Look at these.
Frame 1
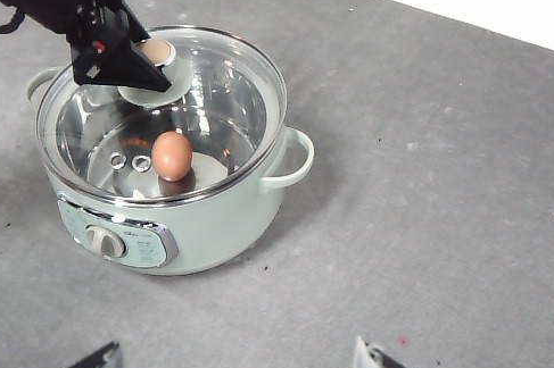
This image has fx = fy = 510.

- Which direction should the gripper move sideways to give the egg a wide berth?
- Right.
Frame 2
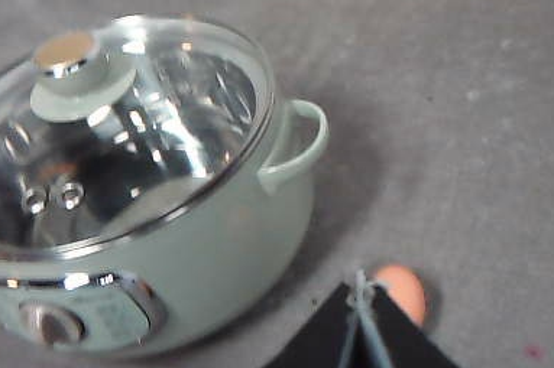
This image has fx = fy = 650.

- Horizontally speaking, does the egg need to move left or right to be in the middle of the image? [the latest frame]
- Left.
